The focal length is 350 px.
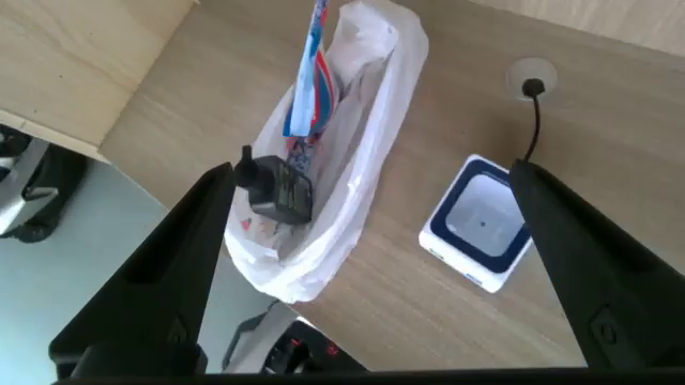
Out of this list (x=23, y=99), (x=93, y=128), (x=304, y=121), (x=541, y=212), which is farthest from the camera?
(x=93, y=128)

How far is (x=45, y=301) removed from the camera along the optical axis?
4.961 ft

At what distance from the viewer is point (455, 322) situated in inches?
15.03

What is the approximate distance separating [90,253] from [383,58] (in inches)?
64.79

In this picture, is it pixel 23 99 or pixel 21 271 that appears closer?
pixel 23 99

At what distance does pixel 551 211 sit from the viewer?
0.094m

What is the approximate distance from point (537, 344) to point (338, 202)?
25.0 cm

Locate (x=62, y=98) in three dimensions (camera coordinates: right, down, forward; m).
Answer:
(-0.443, -0.146, 0.550)

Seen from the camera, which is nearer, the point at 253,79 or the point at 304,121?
the point at 304,121

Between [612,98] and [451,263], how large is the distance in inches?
10.40

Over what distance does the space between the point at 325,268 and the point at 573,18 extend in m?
0.415

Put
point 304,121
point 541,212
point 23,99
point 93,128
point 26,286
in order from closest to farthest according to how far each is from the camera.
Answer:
point 541,212, point 304,121, point 23,99, point 93,128, point 26,286

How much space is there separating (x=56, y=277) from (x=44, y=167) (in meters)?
0.489

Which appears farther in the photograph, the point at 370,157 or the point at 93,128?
the point at 93,128

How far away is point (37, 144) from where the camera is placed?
4.823 ft

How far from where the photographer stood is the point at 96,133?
2.020 feet

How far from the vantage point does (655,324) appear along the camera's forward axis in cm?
6.2

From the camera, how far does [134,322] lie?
6.6cm

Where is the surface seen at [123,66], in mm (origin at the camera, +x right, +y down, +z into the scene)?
(-377, -215, 599)

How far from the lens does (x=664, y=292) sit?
6.7 cm

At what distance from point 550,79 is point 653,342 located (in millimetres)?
437

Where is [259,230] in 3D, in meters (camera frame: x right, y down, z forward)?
(-0.103, 0.050, 0.440)

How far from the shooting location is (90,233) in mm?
1550
